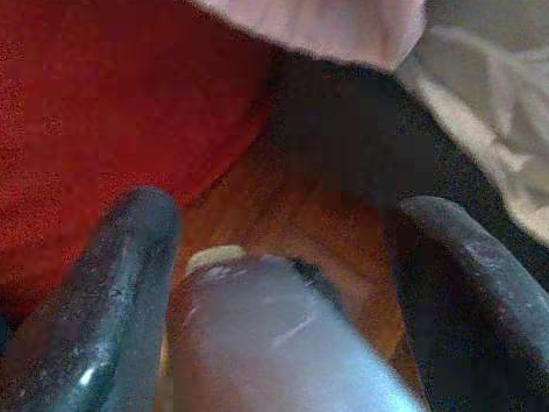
Camera-to-wooden floor @ (293,214) range?
1. 825 millimetres
2. 1200 millimetres
3. 567 millimetres

3

The point at (140,140) to the point at (492,406), how far?
1. 504 millimetres
2. 226 millimetres
3. 337 millimetres

3

What's the depth to the point at (492,406)?
1. 29 millimetres
2. 66 millimetres
3. 43 millimetres

2

I want to know how far the wooden floor @ (293,214) is from the point at (419,105).
1. 256 millimetres
2. 403 millimetres
3. 636 millimetres
4. 162 millimetres

1

